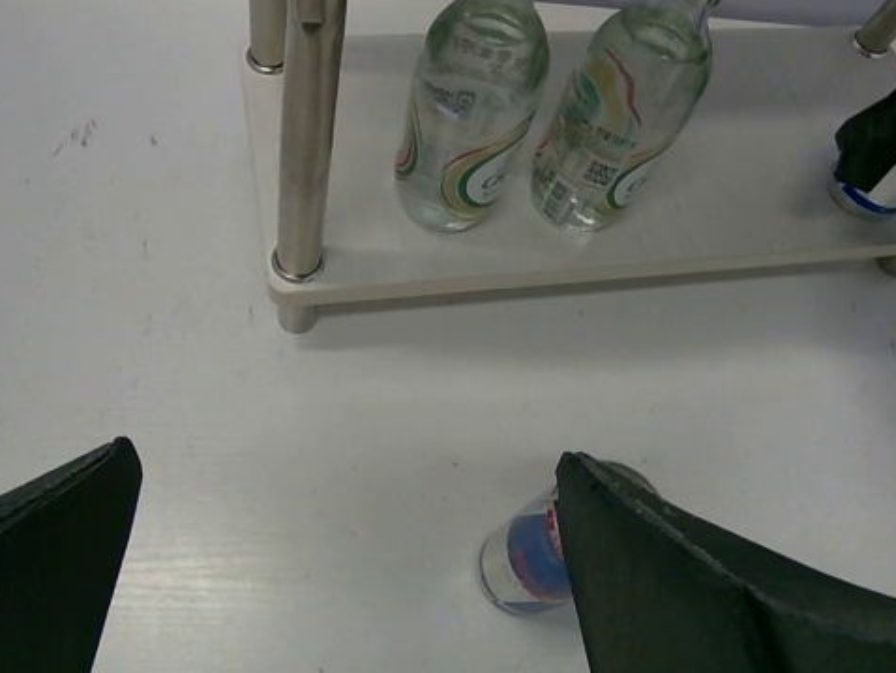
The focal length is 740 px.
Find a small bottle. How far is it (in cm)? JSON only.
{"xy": [482, 62], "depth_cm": 33.7}
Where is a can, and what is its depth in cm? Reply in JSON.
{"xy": [520, 561], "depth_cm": 35.4}
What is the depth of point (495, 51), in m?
0.334
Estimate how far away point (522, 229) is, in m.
0.451
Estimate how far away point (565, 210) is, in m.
0.439
